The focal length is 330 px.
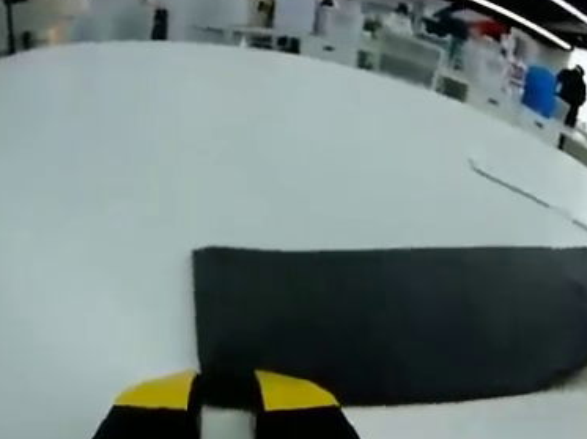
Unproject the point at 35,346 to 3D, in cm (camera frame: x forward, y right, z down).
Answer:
(10.6, -11.1, 5.7)

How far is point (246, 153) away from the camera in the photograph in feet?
0.976

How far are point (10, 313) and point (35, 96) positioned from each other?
0.483m

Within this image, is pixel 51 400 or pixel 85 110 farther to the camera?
pixel 85 110

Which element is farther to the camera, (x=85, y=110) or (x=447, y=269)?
(x=85, y=110)

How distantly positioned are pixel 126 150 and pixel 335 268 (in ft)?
0.696

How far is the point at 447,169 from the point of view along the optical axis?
367 mm

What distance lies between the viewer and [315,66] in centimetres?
81.2

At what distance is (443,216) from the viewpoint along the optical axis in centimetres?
27.1

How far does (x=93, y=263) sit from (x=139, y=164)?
4.77 inches

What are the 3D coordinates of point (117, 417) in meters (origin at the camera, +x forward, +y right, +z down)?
(0.069, -0.045, 0.054)

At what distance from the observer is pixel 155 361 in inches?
4.77

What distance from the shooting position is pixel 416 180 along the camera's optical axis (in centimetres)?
31.8

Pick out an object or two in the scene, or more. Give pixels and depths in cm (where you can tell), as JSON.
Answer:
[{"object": "thin pale strip", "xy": [515, 188]}, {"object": "dark grey sleeve", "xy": [400, 323], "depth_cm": 16.0}]

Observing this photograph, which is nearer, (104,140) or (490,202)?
(104,140)

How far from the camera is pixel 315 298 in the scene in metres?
0.168

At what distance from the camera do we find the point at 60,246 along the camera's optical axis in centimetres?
16.0

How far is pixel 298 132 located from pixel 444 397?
0.301 meters
